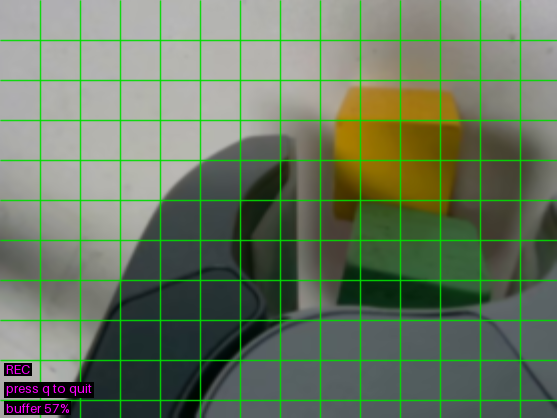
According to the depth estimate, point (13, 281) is 30.5 cm from the camera.
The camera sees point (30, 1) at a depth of 18.9 cm.
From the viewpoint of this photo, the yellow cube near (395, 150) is 13.8 cm away.
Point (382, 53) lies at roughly 16.0 cm from the camera.
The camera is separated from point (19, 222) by 27.0 cm.
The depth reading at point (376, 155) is 14.1 cm.
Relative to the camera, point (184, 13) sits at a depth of 17.3 cm.
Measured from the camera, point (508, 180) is 17.1 cm away.
